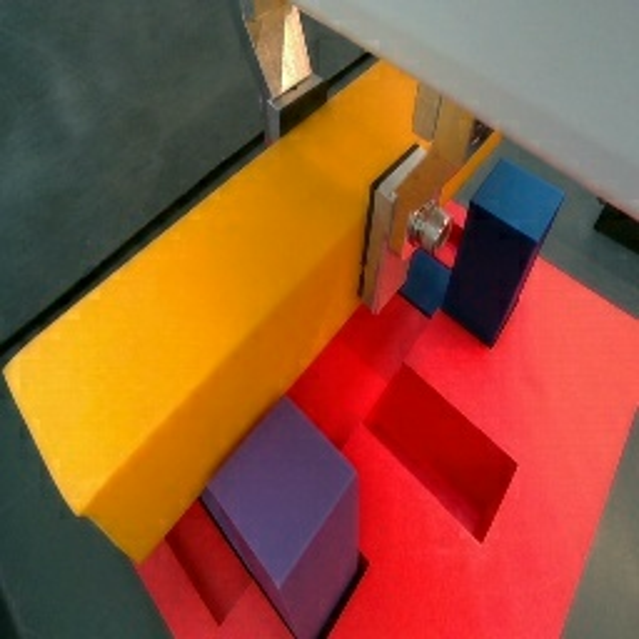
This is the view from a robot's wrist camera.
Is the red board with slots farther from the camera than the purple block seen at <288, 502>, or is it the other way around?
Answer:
The red board with slots is farther.
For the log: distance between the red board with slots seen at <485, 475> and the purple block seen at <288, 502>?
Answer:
Just about 12.7 cm.
